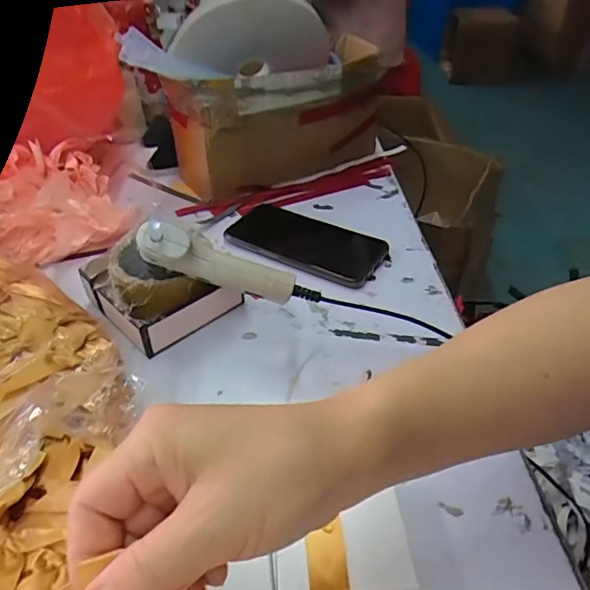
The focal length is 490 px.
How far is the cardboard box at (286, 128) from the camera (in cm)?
57.8
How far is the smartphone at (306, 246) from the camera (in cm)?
49.8
